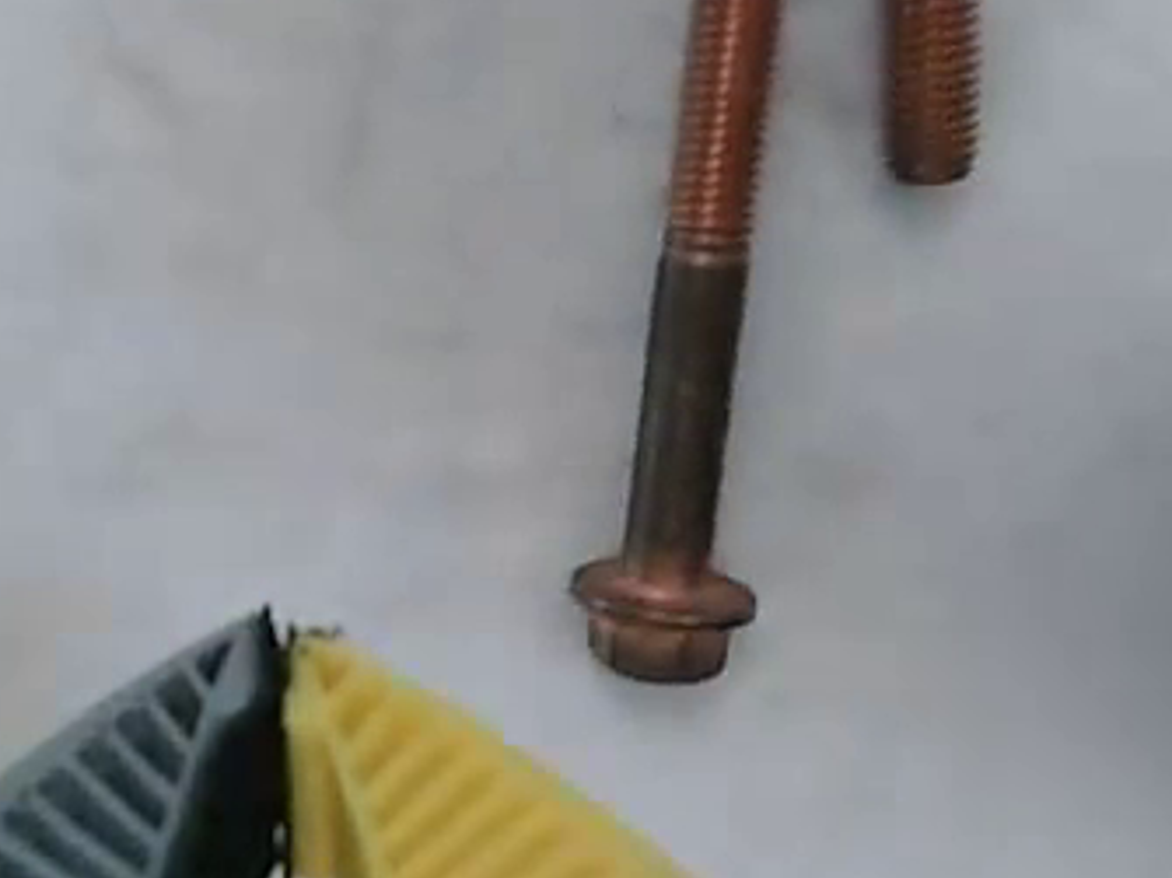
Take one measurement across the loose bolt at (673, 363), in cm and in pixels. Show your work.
True size ≈ 7.4 cm
Opposite edges: (659, 681), (690, 3)
Size in pixels = sqrt((690 - 659)^2 + (681 - 3)^2) = 679 px
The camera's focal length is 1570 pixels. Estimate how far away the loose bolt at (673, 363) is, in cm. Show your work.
Depth = focal length * true size / size in pixels = 1570 * 7.4 / 679 = 17.1 cm
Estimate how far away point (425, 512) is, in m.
0.187
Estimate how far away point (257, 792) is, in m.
0.118
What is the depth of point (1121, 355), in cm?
17.3
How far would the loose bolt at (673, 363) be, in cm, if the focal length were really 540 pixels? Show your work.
Depth = focal length * true size / size in pixels = 540 * 7.4 / 679 = 5.9 cm
